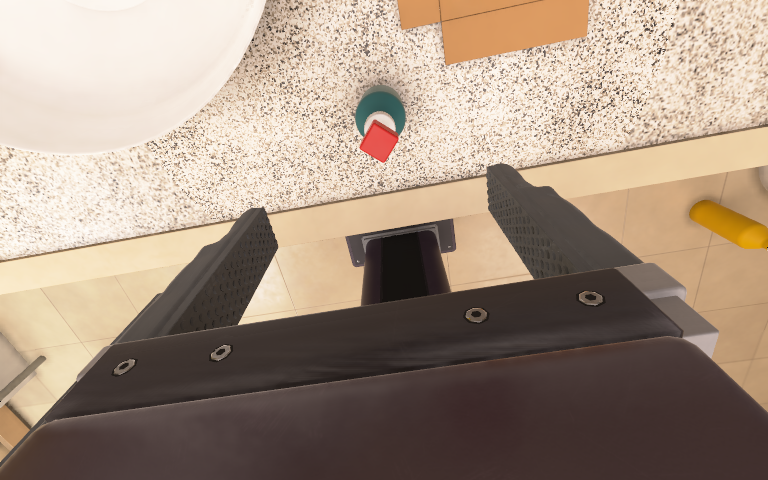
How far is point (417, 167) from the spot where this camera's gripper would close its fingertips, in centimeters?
37.9

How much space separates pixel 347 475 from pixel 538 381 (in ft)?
0.096

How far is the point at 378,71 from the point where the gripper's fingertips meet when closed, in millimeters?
368

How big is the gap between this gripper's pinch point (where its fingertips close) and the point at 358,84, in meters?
0.368

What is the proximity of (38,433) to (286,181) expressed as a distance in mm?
520

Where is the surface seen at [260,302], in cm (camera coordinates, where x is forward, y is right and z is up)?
(175.5, -59.4, -30.1)

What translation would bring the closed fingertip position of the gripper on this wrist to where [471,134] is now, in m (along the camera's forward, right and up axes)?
(0.341, 0.130, 0.136)

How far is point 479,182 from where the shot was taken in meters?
0.549

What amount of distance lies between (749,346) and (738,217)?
1006 mm

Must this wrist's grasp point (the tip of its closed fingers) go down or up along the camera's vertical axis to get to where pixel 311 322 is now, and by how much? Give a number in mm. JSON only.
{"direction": "down", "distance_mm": 33}

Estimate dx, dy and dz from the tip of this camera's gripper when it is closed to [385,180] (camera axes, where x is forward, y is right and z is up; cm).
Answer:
(37.3, 0.6, 7.5)

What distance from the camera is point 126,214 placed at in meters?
0.584

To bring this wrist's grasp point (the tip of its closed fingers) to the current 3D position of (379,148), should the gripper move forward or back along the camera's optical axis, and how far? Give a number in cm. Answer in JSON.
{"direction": "forward", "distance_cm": 13.0}

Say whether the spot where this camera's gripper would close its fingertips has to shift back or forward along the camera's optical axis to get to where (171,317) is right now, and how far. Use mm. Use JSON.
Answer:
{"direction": "back", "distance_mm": 77}

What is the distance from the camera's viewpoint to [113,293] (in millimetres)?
1731

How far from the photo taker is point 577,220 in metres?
0.113

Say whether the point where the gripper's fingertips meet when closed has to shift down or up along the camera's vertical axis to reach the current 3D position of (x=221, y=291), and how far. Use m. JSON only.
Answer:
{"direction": "down", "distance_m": 0.035}

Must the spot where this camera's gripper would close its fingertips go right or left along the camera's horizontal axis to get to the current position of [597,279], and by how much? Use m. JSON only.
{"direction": "right", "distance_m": 0.045}

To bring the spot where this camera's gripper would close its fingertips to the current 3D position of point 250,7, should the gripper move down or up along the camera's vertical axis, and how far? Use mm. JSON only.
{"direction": "up", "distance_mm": 234}

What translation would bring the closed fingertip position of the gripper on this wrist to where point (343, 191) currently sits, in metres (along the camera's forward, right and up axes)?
(0.381, -0.059, 0.059)
